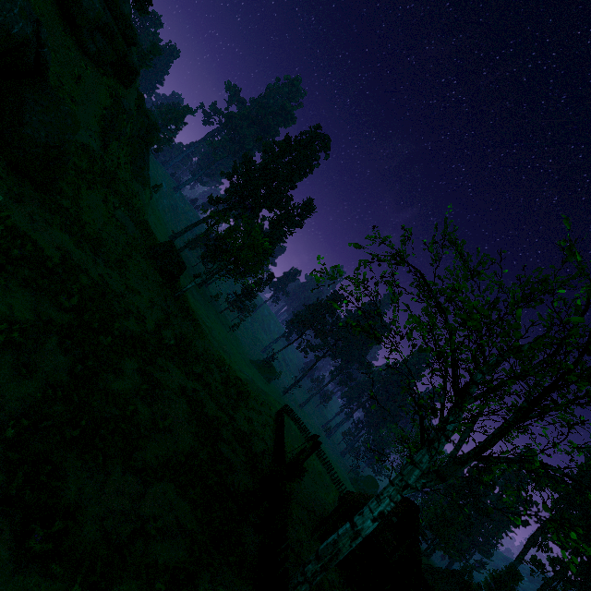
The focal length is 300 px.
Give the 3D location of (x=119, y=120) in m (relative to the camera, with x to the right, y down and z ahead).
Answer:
(-14.97, -14.89, 25.14)

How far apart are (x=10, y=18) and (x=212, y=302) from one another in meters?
61.7

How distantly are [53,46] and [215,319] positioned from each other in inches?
1829

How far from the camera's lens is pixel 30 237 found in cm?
1194

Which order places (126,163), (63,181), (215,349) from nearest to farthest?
(63,181), (126,163), (215,349)

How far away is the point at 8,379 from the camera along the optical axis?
7539 millimetres

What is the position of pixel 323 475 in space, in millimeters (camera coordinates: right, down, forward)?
(4107, 26193, 43094)

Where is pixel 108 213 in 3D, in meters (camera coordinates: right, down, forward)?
(-12.64, -5.52, 19.97)

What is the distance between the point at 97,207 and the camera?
19.0 metres

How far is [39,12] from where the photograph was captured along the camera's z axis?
1739cm

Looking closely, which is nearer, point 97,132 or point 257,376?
point 97,132

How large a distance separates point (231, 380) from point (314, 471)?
23257mm

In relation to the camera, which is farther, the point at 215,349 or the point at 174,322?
the point at 215,349

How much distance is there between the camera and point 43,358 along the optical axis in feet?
28.3

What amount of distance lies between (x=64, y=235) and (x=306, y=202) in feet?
190

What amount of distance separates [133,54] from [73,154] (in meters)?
11.9

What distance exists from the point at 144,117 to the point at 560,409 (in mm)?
40860

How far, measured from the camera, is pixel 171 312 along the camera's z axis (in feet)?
77.2

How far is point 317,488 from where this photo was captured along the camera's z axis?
39625 mm

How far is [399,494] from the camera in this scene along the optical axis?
978cm

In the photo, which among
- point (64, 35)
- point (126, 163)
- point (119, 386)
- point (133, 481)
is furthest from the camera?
point (126, 163)

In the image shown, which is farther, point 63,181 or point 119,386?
point 63,181

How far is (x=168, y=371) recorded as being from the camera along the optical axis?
50.6ft
